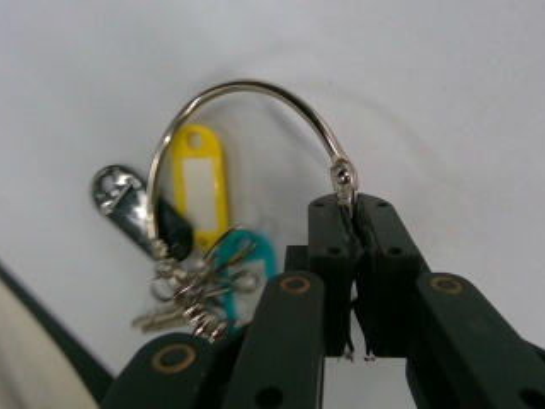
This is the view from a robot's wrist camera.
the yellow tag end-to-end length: 4.8 cm
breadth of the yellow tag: 2.0 cm
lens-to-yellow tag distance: 14.0 cm
